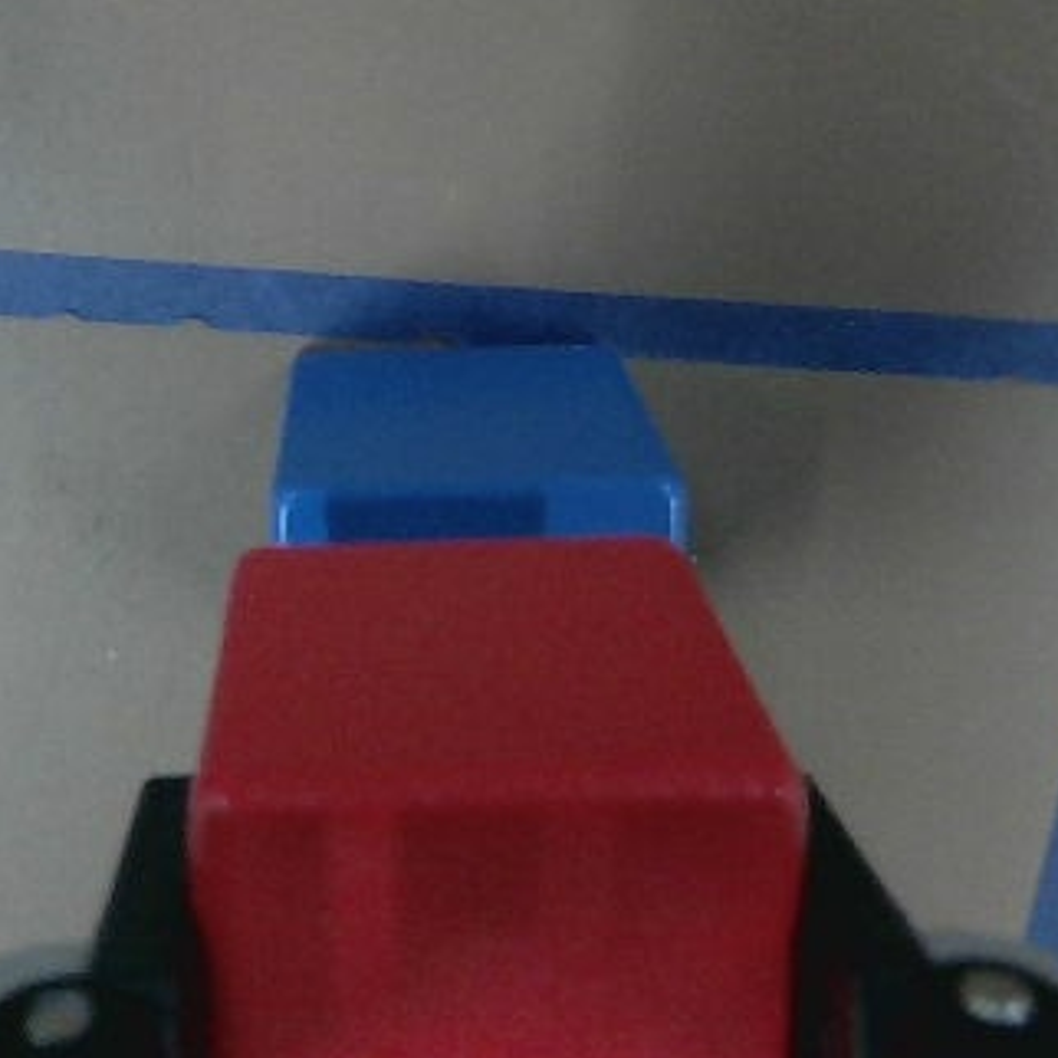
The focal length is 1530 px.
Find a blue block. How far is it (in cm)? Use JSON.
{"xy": [409, 445], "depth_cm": 19.2}
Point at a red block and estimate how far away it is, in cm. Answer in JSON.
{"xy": [497, 839], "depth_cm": 12.3}
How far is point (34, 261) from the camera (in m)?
0.223
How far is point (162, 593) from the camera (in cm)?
23.9
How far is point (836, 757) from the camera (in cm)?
24.9
